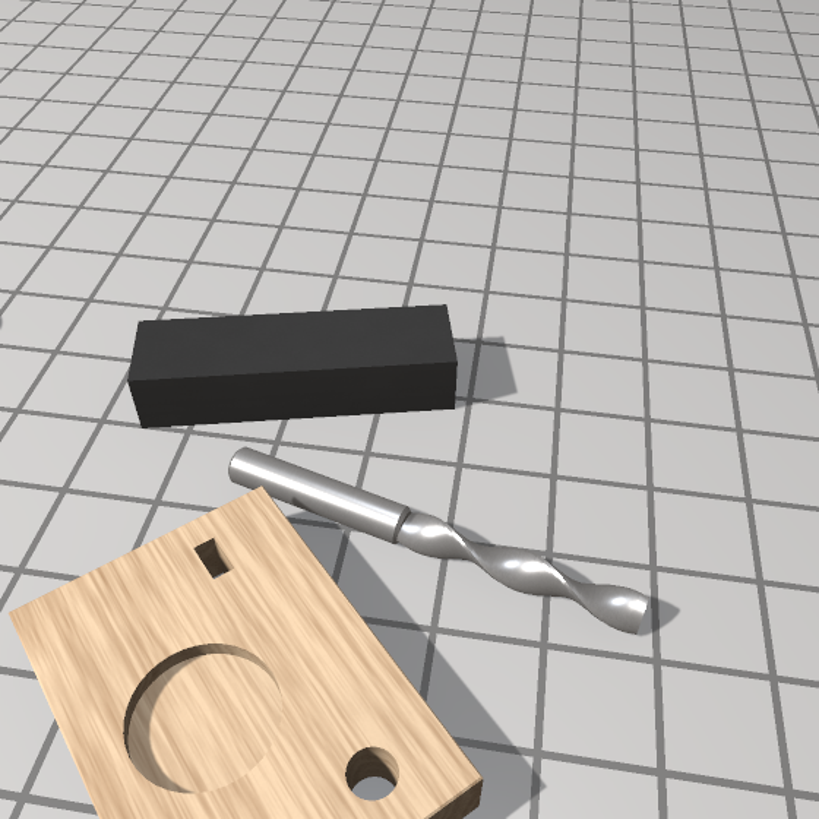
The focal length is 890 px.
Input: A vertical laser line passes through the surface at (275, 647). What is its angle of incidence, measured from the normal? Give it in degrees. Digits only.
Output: 0
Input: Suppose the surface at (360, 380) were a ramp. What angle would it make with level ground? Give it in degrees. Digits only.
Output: 90
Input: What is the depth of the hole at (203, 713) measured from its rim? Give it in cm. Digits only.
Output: 0.5
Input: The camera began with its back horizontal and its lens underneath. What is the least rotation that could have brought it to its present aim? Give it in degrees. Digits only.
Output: 44
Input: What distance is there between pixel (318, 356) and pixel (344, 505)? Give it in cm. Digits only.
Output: 5.5
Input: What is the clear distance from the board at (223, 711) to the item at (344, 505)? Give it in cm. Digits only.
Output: 0.5
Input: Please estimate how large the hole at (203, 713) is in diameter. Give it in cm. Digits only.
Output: 3.7
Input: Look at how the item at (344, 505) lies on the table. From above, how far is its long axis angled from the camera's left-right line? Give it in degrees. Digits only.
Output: 25
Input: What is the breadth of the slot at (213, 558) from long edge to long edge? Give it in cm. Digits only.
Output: 0.6
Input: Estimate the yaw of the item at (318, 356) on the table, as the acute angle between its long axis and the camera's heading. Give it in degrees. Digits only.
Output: 84
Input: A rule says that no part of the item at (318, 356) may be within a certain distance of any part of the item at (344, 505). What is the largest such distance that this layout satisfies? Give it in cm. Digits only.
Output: 1.9
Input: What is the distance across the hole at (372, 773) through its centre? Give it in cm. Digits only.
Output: 1.2
